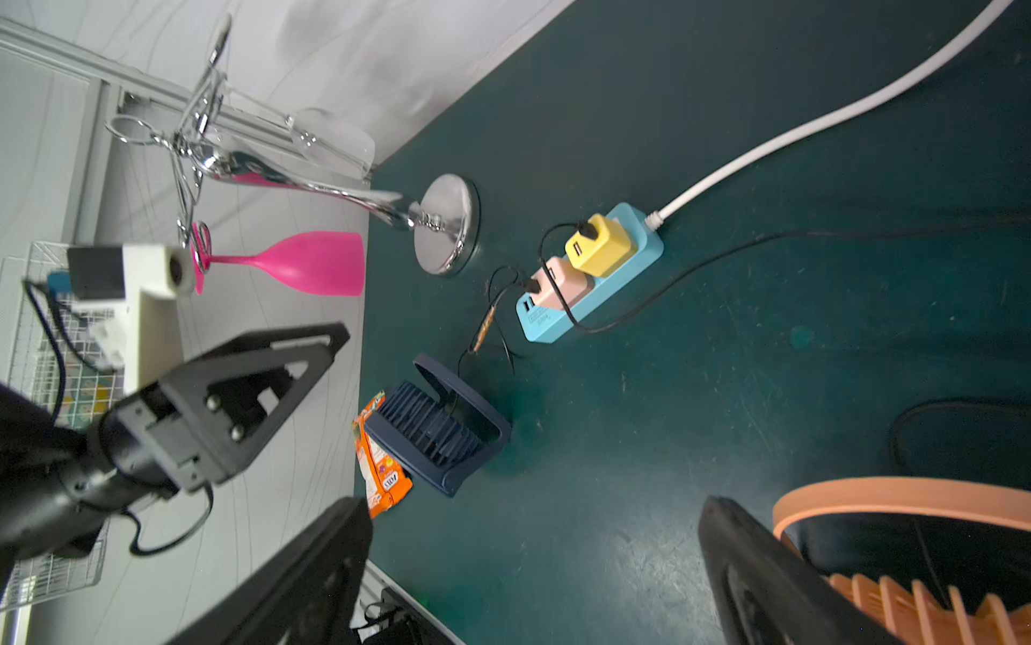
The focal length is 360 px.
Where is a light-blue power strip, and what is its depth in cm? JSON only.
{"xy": [545, 323], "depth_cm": 37.2}
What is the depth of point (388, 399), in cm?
39.2
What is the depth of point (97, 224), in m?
0.519
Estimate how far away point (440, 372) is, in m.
0.399
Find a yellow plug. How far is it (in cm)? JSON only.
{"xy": [599, 256], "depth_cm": 29.1}
